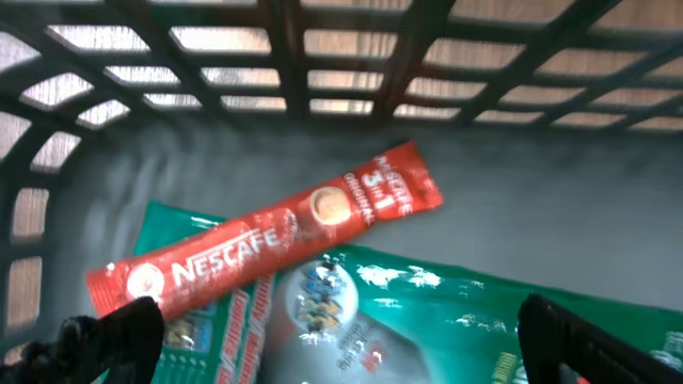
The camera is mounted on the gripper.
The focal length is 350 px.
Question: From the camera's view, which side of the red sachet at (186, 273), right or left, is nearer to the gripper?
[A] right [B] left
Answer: [A]

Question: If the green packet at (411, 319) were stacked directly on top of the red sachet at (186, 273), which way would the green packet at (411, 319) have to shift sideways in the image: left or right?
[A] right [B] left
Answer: [B]

